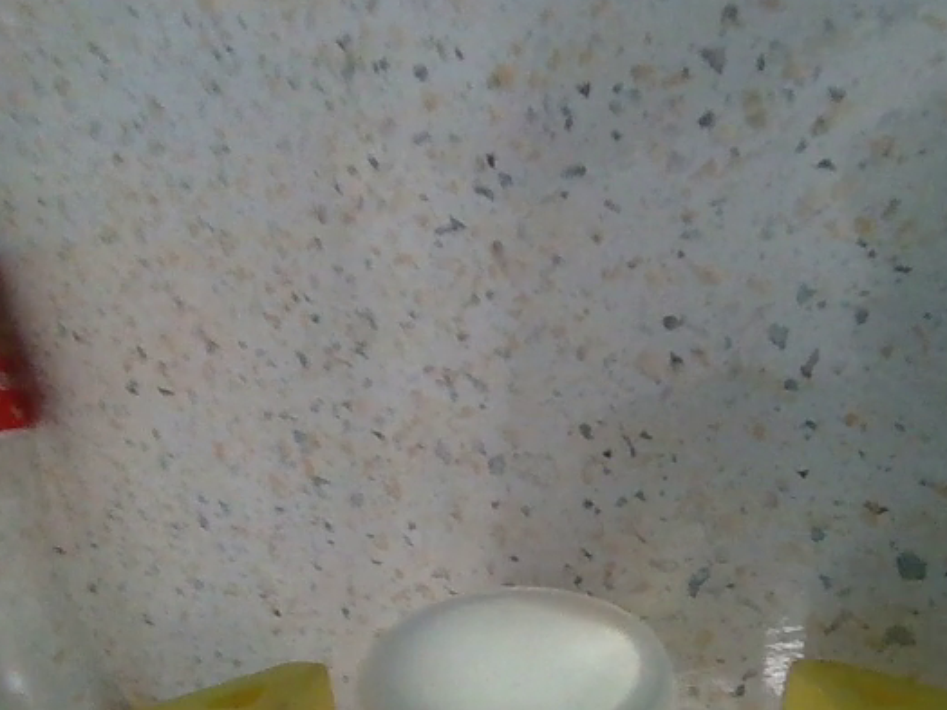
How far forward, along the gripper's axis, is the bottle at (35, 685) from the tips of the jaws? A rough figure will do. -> 6 cm
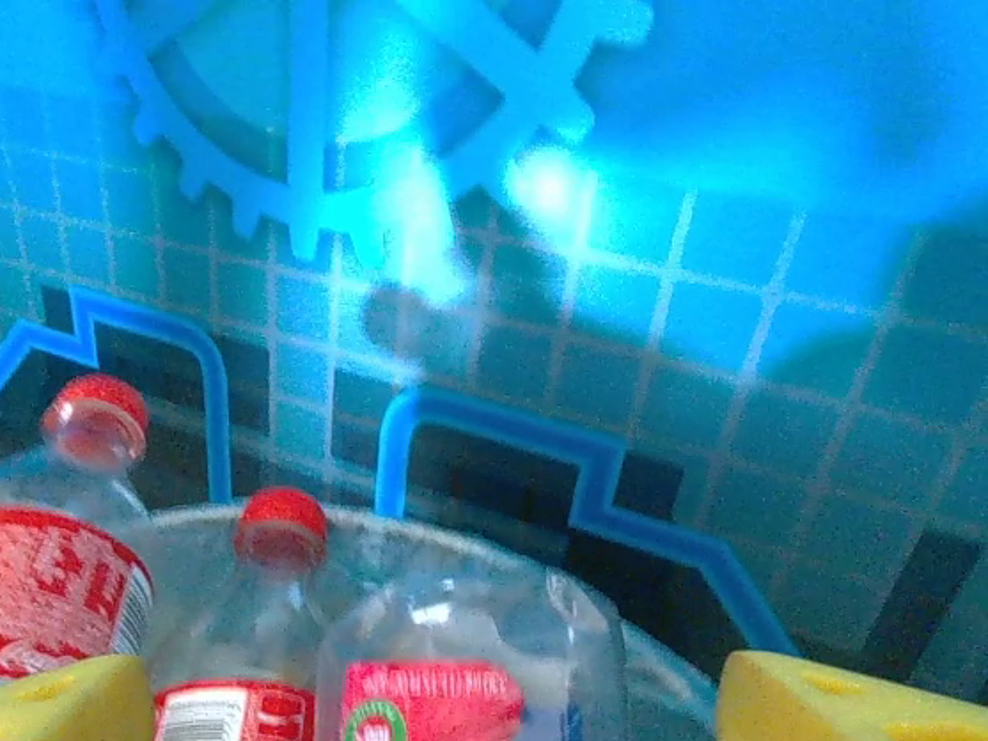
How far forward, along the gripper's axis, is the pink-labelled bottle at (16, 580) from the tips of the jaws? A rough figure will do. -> 6 cm
